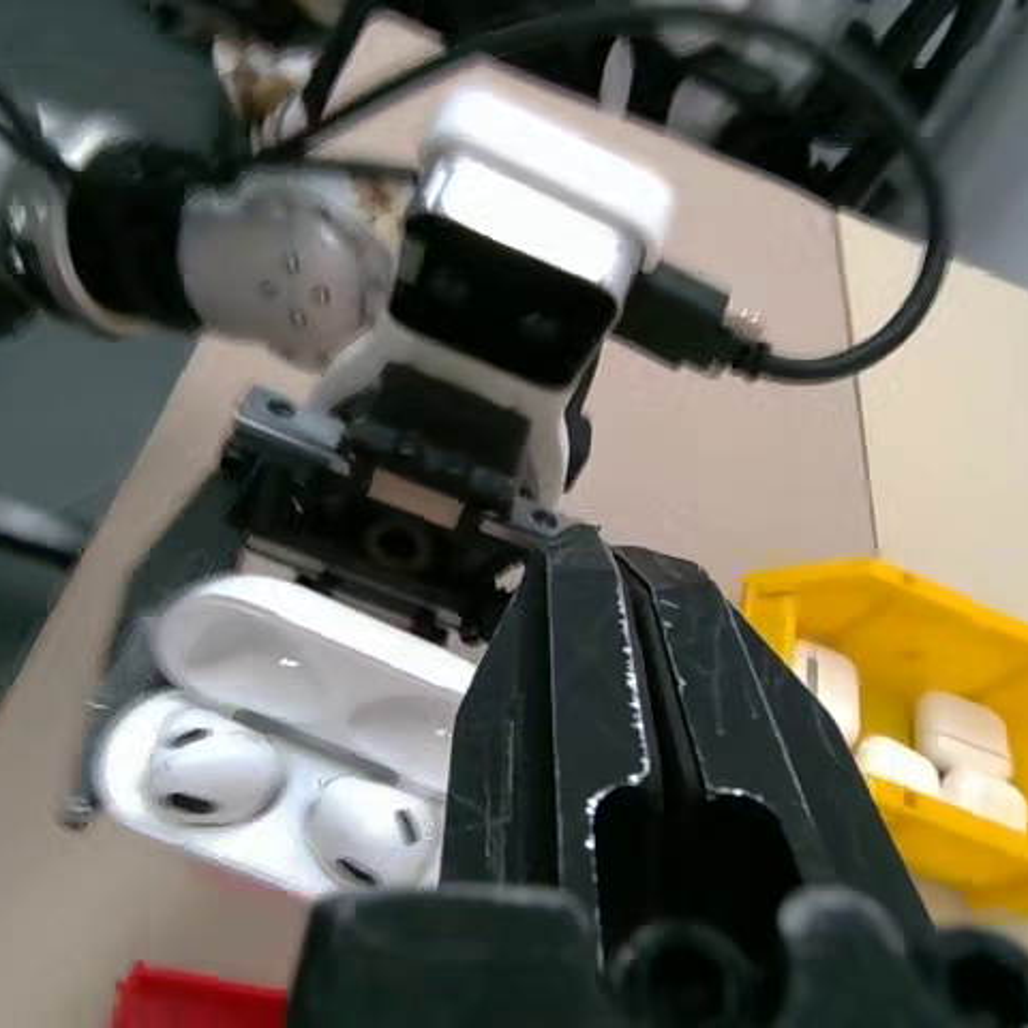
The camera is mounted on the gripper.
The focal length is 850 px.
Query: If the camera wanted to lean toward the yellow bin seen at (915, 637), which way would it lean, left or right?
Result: right
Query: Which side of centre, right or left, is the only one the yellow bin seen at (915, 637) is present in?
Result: right
